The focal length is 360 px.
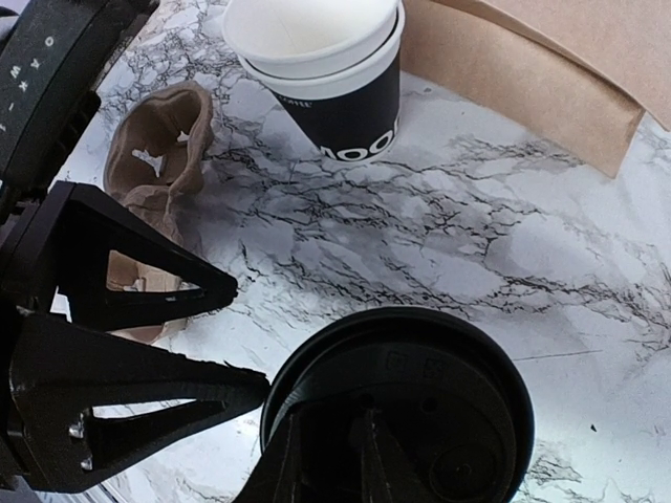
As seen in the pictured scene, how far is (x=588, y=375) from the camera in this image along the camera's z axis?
17.7cm

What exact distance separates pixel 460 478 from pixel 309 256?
0.178 meters

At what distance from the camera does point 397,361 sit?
0.093m

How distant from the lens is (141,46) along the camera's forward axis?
1.227 feet

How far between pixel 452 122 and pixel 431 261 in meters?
0.106

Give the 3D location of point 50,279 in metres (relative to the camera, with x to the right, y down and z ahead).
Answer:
(-0.093, 0.010, 0.097)

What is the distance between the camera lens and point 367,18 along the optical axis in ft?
0.418

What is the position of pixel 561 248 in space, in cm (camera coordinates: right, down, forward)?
(15.2, 0.0, 20.2)

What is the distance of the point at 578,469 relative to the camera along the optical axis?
16.2 cm

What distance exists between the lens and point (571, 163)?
0.212 meters

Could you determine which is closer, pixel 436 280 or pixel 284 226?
pixel 436 280

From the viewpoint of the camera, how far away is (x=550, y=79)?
0.196 m

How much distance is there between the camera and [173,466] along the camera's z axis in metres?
0.226

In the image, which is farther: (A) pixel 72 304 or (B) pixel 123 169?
(B) pixel 123 169

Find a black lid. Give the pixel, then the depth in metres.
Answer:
(419,405), 0.089 metres

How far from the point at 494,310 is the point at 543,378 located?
55 millimetres

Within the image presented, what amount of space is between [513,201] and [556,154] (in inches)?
2.11
